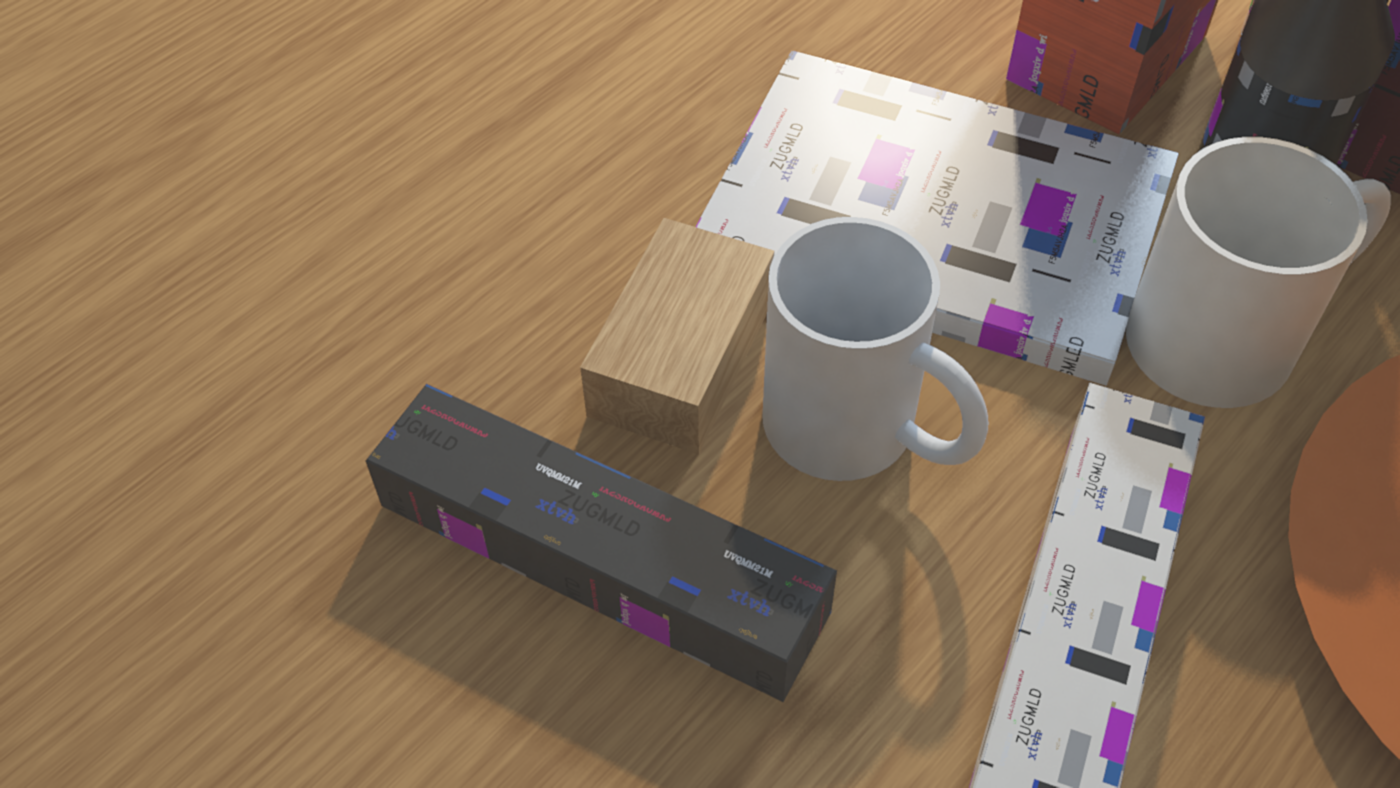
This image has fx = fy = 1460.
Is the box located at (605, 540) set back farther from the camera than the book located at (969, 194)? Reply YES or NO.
NO
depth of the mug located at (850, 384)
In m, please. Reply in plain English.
That's 0.571 m.
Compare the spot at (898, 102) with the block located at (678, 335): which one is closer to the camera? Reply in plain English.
Should be the block located at (678, 335).
